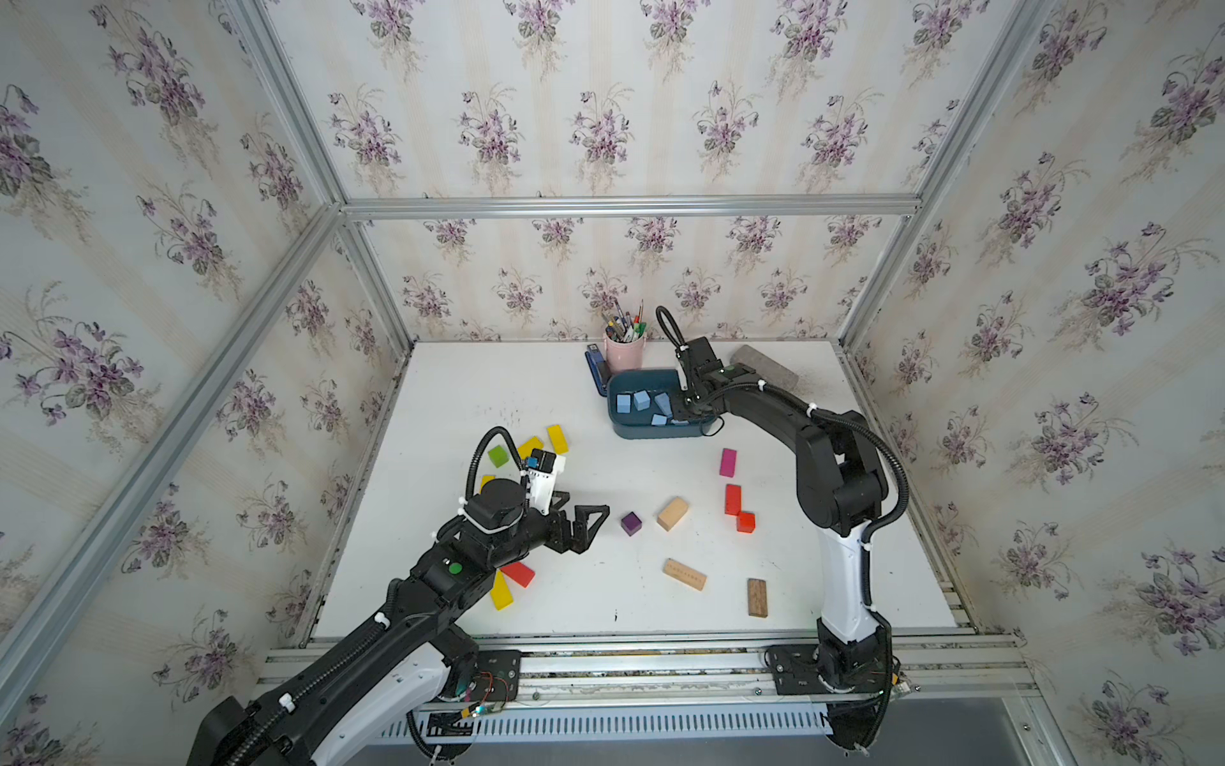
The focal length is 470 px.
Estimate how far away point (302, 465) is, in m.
0.868
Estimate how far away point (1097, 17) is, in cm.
65.4
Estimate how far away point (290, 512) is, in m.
0.829
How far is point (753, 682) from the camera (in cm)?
74.3
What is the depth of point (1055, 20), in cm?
70.9
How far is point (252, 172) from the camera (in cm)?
74.6
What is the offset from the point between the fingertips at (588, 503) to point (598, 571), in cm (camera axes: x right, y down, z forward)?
1.3, 14.7, 8.9
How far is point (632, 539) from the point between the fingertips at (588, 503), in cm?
17.4
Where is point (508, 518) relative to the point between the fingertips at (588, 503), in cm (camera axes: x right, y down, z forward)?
-9.0, -2.8, -18.2
